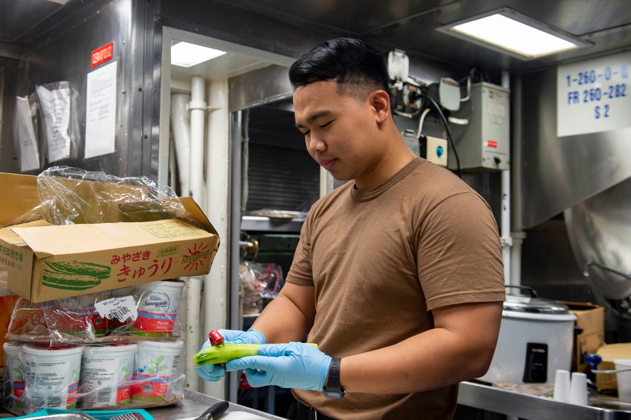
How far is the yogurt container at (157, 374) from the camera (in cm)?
136.6
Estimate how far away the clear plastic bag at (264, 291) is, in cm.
334.4
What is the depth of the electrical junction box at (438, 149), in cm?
295.3
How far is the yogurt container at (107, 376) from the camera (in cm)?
129.8
